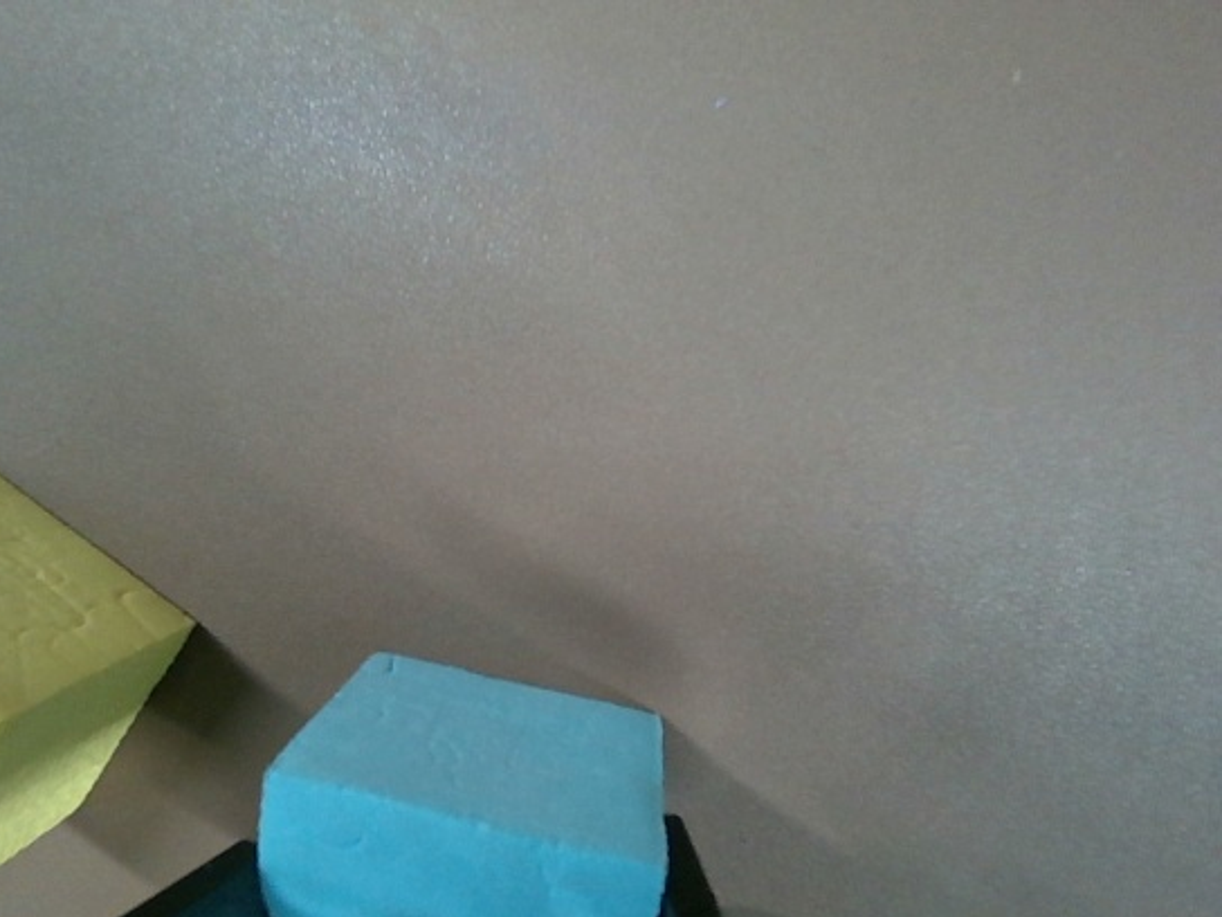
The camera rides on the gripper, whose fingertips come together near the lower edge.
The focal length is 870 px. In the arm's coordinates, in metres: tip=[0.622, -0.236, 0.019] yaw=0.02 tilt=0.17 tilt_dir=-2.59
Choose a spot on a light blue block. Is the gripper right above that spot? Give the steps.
Light blue block: at (466, 855)
Where the gripper would land: (455, 878)
Offset right in the picture ≈ 0.009 m
Offset up in the picture ≈ 0.025 m
Picture right, in the arm's axes = (cos(yaw), sin(yaw)) = (cos(0.02), sin(0.02)) = (1.000, 0.020)
Picture up, in the arm's axes = (-sin(yaw), cos(yaw)) = (-0.020, 1.000)
Move = offset right × picture right + offset up × picture up = 0.009 × (1.000, 0.020) + 0.025 × (-0.020, 1.000) = (0.008, 0.025) m
Goal = tip + move = (0.622, -0.236) + (0.008, 0.025) = (0.630, -0.211) m
Length of the move = √(0.008² + 0.025²) = 0.026 m
Lined up (within 0.02 m)? 0.026 ≥ 0.02, so no
